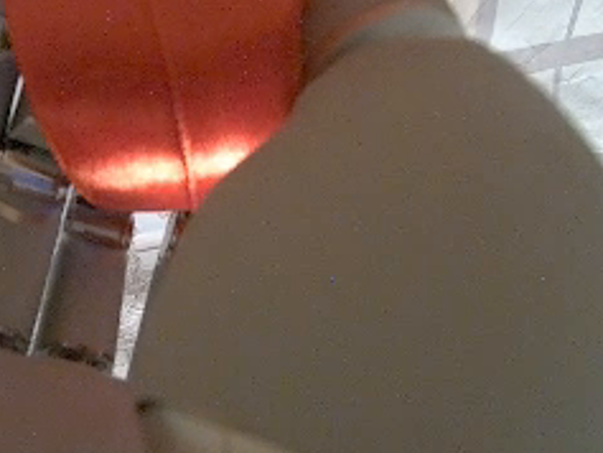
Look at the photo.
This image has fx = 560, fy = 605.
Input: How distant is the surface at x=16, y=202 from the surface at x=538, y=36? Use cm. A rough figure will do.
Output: ~71 cm
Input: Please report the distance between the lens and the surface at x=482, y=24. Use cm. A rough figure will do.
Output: ~68 cm
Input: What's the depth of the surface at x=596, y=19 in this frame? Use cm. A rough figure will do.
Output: ~73 cm
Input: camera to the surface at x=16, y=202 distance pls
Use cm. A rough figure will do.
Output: ~9 cm
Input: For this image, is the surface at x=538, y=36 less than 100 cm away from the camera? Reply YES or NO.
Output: YES
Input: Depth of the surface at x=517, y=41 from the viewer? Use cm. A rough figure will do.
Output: ~71 cm
